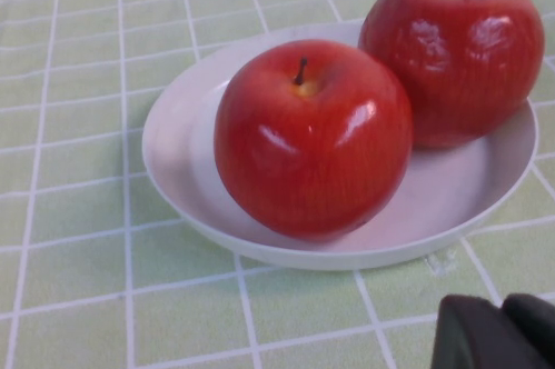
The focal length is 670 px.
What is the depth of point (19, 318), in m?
0.285
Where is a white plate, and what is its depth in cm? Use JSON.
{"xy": [452, 189], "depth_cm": 30.9}
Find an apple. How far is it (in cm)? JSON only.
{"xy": [314, 130], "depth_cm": 24.4}
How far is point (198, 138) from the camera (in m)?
0.360
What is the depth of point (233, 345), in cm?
26.3
